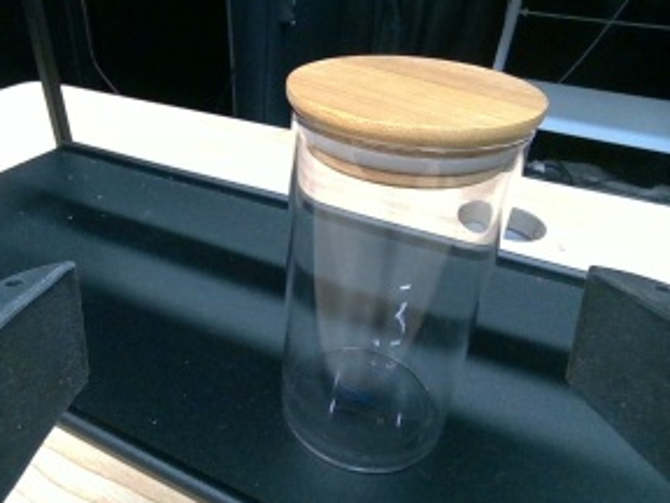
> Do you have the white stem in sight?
No.
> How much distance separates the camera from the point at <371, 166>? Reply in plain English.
That's 12.2 cm.
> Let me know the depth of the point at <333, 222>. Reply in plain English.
Looks like 13.7 cm.
